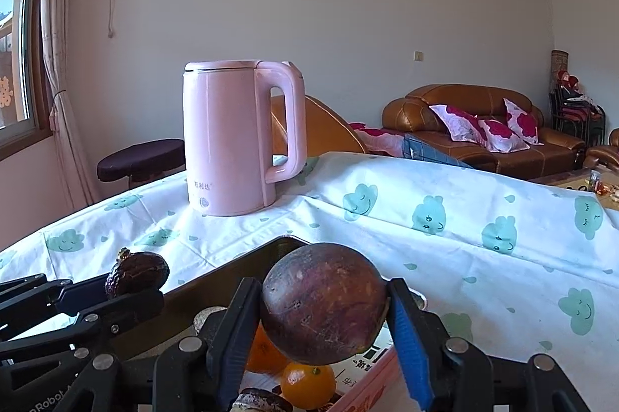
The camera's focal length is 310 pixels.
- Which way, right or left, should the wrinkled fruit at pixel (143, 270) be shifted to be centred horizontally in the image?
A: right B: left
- A: right
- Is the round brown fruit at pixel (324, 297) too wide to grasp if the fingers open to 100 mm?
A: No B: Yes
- A: No
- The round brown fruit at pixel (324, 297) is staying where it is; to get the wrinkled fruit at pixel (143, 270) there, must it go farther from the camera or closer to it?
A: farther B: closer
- B: closer
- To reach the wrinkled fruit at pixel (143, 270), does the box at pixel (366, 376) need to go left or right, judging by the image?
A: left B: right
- A: left
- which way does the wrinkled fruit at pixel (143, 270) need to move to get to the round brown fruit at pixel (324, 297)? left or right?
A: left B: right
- B: right
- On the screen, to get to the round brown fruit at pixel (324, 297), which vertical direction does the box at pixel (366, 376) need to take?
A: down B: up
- B: up
